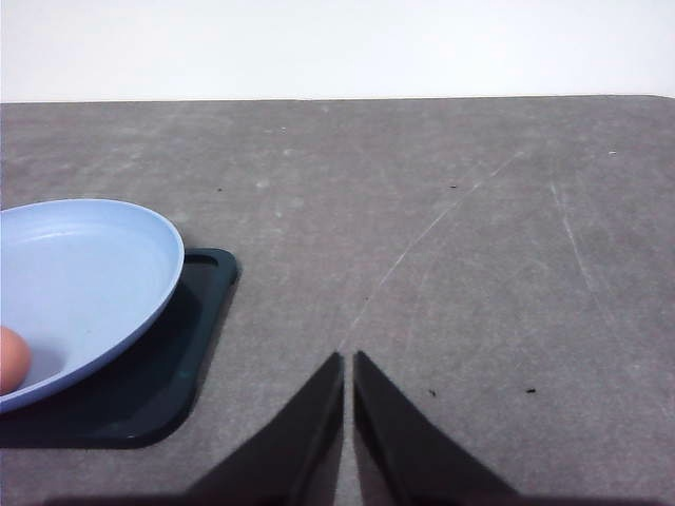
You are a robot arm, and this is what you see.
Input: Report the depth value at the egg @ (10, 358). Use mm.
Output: 241 millimeters.
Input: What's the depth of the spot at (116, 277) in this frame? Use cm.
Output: 33.2 centimeters.
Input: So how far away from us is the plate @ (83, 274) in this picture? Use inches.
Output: 13.2 inches.
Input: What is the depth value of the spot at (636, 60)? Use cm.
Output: 67.6 centimeters.
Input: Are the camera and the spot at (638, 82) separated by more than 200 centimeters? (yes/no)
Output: No.
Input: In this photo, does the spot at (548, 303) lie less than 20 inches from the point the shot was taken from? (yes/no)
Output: Yes.
